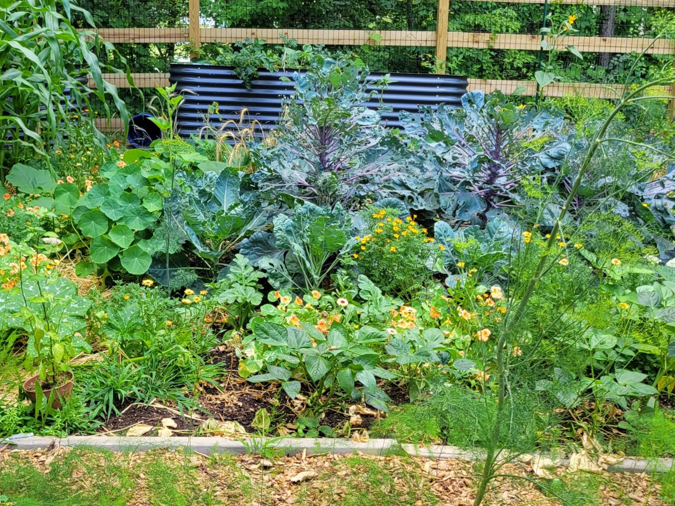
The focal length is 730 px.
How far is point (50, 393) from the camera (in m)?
2.080
